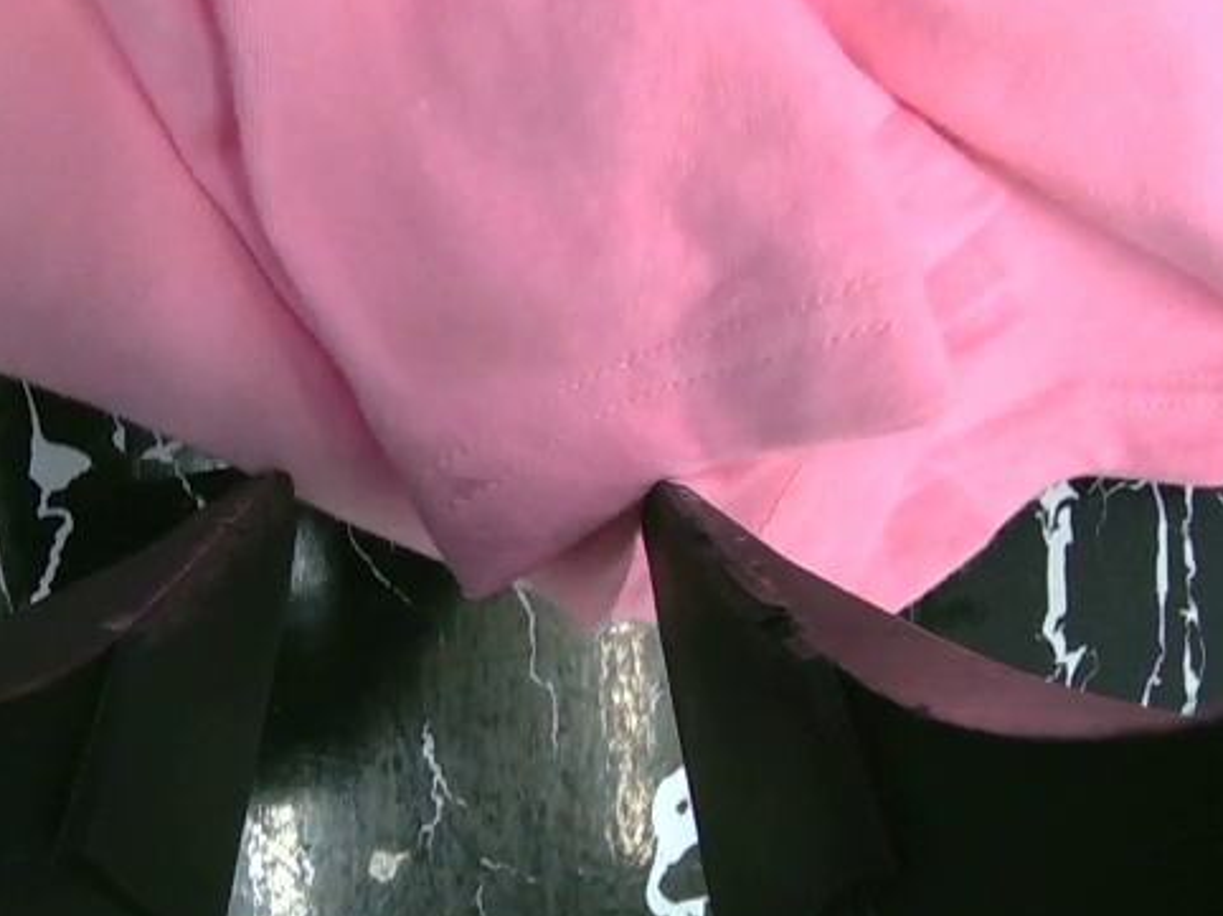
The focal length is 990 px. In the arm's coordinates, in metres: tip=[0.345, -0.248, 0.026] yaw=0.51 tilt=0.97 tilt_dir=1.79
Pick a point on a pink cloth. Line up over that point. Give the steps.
Pink cloth: pixel (490, 150)
Going straight down, the gripper lands at: (468, 515)
Offset right in the image ≈ -0.007 m, after correcting for the viewing angle (in raw pixels, the point is right of the landing spot)
Offset up in the image ≈ 0.050 m
Image right, in the arm's axes = (cos(yaw), sin(yaw)) = (cos(0.51), sin(0.51)) = (0.873, 0.488)
Image up, in the arm's axes = (-sin(yaw), cos(yaw)) = (-0.488, 0.873)
Move = offset right * image right + offset up * image up = -0.007 * (0.873, 0.488) + 0.050 * (-0.488, 0.873) = (-0.031, 0.040) m
New position = tip + move = (0.345, -0.248) + (-0.031, 0.040) = (0.314, -0.208) m
Distance to move = sqrt((-0.031)^2 + 0.040^2) = 0.051 m
Lined up before moving (within 0.02 m)? 0.051 >= 0.02, so no
